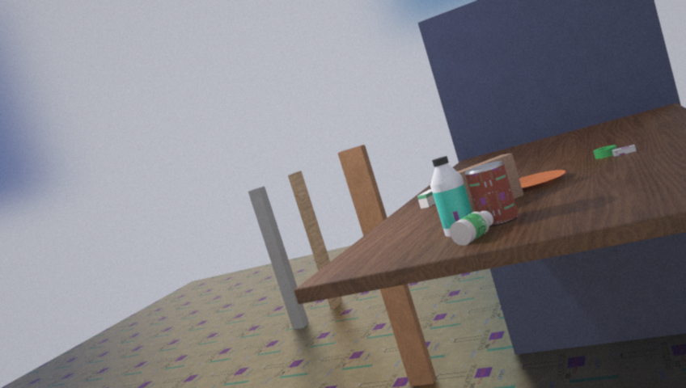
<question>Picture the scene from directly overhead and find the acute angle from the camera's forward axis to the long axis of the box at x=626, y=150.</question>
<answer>Approximately 67 deg.</answer>
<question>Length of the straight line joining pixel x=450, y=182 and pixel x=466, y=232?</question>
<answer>Approximately 0.129 m.</answer>
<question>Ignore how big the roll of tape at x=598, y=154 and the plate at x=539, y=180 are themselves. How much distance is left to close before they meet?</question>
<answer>Approximately 0.145 m.</answer>
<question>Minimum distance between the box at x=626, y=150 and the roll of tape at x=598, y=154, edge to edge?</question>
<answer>Approximately 0.018 m.</answer>
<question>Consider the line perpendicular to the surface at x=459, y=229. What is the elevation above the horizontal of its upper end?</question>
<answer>Approximately 0 deg.</answer>
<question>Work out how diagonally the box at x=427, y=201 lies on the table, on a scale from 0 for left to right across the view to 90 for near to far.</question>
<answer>Approximately 53 deg.</answer>
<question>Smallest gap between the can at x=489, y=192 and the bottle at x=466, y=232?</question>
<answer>Approximately 0.014 m.</answer>
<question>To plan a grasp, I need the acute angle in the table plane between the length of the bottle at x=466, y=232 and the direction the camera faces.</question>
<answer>Approximately 46 deg.</answer>
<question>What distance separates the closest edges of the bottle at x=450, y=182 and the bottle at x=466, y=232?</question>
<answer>Approximately 0.028 m.</answer>
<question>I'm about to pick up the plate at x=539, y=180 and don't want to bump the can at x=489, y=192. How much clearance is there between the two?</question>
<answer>Approximately 0.200 m.</answer>
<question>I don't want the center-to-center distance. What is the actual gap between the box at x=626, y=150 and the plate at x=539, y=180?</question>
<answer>Approximately 0.147 m.</answer>
